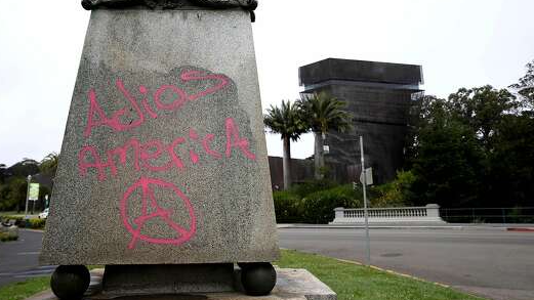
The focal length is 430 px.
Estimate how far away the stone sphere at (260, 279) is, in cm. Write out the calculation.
Edge pixels: (240, 278), (276, 278)
Actual span: about 25.6 cm
Apparent span = 276 - 240 = 36 px
Distance = focal length * actual span / apparent span = 430 * 25.6 / 36 = 305.8 cm
